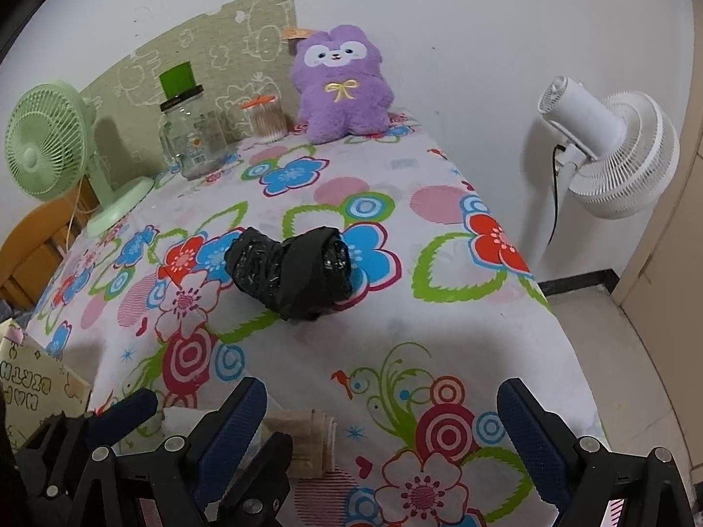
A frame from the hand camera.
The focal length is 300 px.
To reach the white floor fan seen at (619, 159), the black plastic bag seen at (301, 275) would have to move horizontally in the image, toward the right.
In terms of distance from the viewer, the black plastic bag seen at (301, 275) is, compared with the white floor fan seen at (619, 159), closer.
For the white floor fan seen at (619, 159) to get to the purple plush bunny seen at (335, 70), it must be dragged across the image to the left.
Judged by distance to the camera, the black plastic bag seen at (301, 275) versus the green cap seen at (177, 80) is closer.
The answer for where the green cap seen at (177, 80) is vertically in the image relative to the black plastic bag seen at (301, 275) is up.
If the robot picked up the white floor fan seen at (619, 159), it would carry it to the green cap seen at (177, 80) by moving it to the left in the frame.
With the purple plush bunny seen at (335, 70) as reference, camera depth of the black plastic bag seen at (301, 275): closer.
